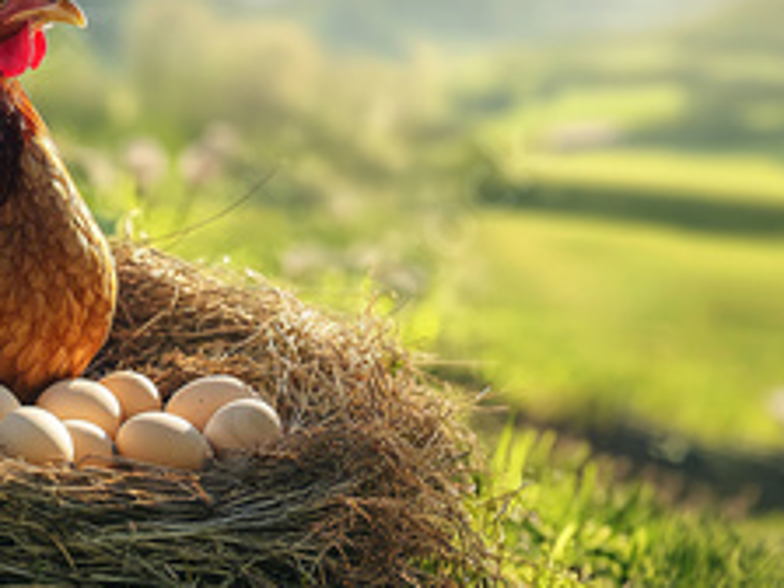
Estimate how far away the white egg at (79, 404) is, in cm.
225.2
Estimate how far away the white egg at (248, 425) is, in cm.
223.4
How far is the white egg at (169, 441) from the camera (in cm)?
216.6
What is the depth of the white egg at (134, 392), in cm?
239.5
